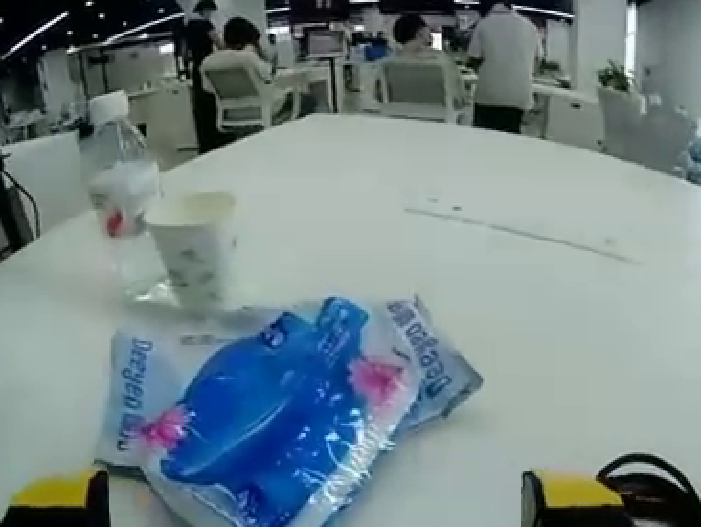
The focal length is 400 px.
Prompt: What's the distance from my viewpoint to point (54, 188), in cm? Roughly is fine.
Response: 157cm, roughly.

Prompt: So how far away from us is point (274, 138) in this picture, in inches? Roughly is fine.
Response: It's about 33in away.

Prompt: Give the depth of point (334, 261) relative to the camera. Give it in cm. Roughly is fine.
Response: Its depth is about 38cm.

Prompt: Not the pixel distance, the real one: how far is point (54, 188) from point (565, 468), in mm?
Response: About 2136mm, straight-line.

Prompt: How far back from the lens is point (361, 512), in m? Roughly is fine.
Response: Close to 0.17m.

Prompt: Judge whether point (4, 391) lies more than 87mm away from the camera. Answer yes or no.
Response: Yes.

